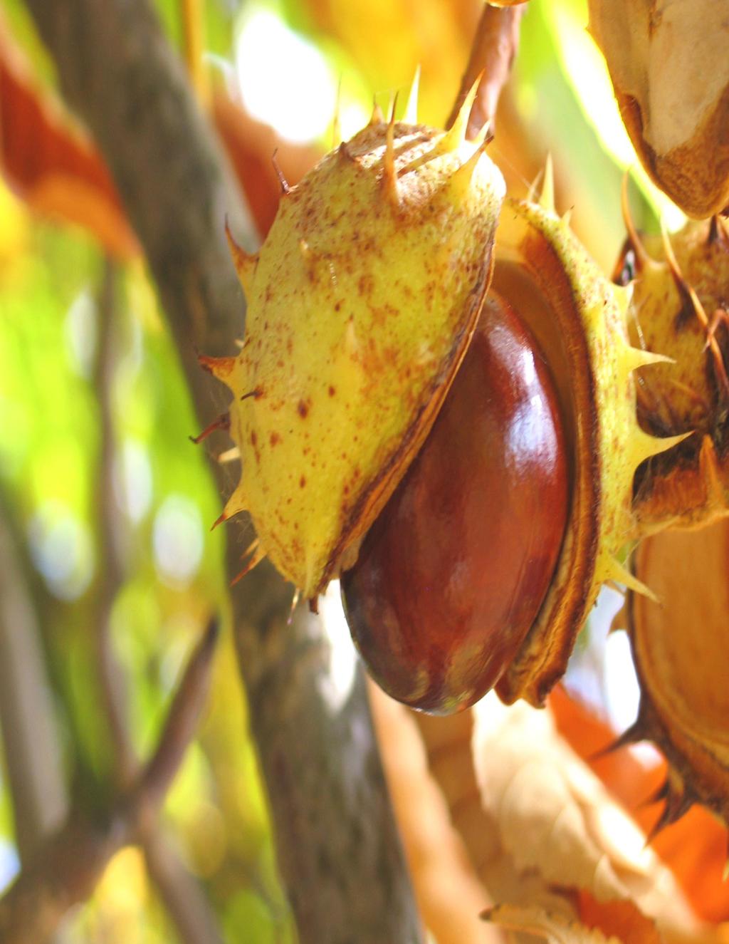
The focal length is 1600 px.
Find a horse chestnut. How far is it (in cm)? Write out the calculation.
Pixel: (466, 531)
Edges: (412, 706), (525, 330)
Size in pixels = √((525 − 412)² + (706 − 330)²) = 393 px
True size ≈ 3.4 cm
Distance from the camera = focal length × true size ÷ size in pixels = 1600 × 3.4 ÷ 393 = 13.8 cm
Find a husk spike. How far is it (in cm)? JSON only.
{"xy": [391, 159], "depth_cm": 13.2}
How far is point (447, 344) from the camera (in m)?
0.13
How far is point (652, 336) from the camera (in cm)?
15.3
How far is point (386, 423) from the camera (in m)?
0.13
